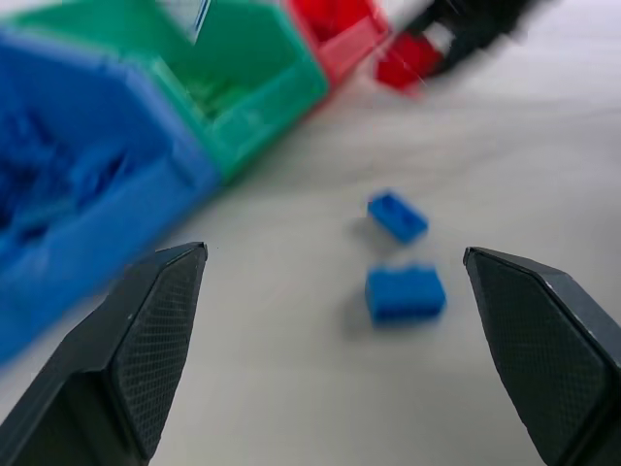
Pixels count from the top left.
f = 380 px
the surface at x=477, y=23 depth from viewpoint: 24 centimetres
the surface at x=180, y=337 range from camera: 8 centimetres
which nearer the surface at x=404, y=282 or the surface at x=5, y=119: The surface at x=404, y=282
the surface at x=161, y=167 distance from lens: 19 centimetres
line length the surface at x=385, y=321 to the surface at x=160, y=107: 16 centimetres
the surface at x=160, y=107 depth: 20 centimetres
